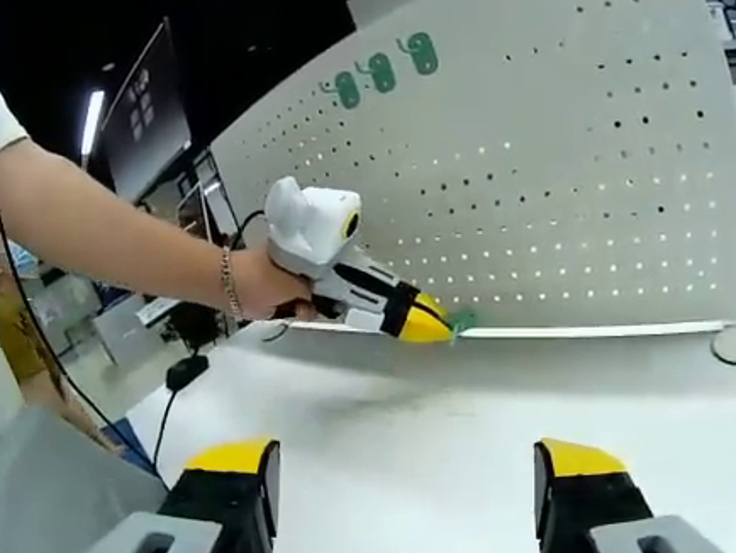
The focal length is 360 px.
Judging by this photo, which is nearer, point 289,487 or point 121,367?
point 289,487

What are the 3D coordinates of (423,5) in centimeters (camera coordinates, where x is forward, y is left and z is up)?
(27.0, -4.6, 26.0)

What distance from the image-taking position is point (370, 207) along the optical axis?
0.424 m

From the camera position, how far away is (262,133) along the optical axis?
1.588 feet

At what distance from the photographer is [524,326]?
14.35 inches

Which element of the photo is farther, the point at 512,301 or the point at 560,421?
the point at 512,301

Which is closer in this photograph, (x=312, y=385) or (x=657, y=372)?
(x=657, y=372)

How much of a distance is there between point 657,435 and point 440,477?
169 mm

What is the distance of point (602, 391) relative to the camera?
244 millimetres

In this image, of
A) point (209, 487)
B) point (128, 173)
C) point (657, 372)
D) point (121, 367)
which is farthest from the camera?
point (121, 367)

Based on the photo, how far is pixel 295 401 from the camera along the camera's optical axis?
41.9cm

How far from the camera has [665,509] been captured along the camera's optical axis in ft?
0.405

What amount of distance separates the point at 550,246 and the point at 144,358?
4.467m

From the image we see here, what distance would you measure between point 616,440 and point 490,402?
12.3cm

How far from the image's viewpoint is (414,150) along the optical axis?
353mm

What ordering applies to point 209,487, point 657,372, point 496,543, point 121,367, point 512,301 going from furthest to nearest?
point 121,367 → point 512,301 → point 657,372 → point 496,543 → point 209,487

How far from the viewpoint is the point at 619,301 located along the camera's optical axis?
28.3cm

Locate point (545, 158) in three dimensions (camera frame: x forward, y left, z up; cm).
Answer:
(27.6, -15.4, 10.5)

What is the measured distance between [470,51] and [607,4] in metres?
0.136

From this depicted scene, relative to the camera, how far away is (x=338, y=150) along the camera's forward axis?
41.3cm

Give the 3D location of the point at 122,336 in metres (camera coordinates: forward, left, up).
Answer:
(3.460, 2.895, -0.694)

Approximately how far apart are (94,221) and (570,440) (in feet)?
1.419

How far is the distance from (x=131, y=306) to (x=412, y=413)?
432.7cm
